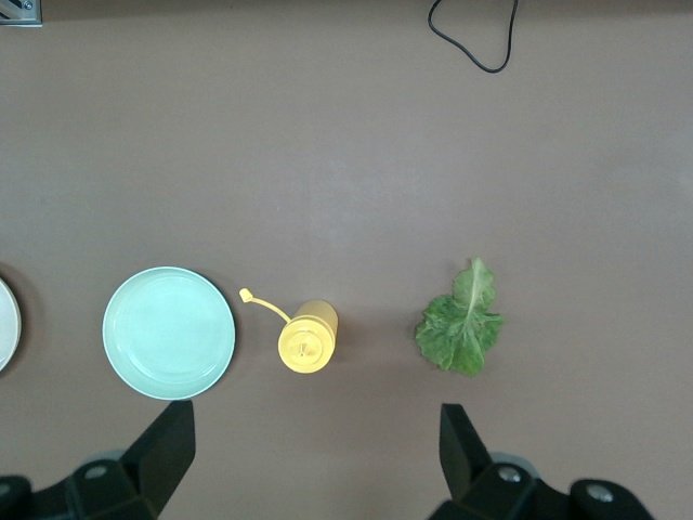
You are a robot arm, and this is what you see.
[request] Along the viewing direction, how far away is the spot at (x=576, y=28)?
A: 24 in
B: 13 in
[reply] A
[request] Let me check the distance from the spot at (x=127, y=470) to the spot at (x=500, y=88).
A: 56 in
B: 26 in
[reply] B
[request] Work out how far the spot at (x=338, y=114) is from the camera's viewpoint.
A: 37 in
B: 16 in
C: 24 in
[reply] C
[request] More than 8 in between the camera and the spot at (x=127, y=470)?
A: Yes
B: No
[reply] B
[request] Find the depth of the spot at (x=264, y=27).
A: 8 in
B: 24 in
C: 14 in
D: 4 in
[reply] B
[request] Depth reading at the spot at (x=107, y=430)?
A: 37 in
B: 12 in
C: 18 in
D: 26 in
[reply] D
[request] How far away from the viewer does the spot at (x=247, y=93) sit?
A: 24 in
B: 50 in
C: 105 in
[reply] A
